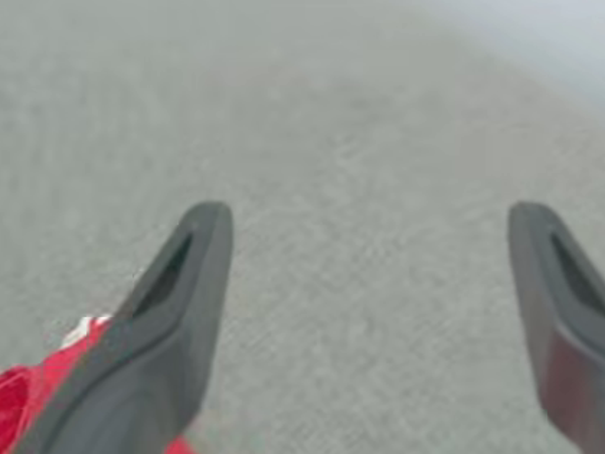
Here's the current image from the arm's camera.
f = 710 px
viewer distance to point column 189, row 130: 36.1 centimetres
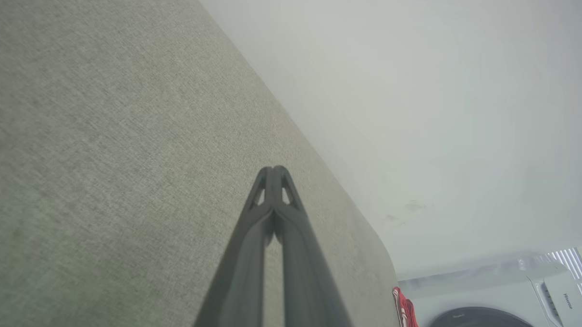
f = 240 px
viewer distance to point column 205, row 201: 19.8 centimetres
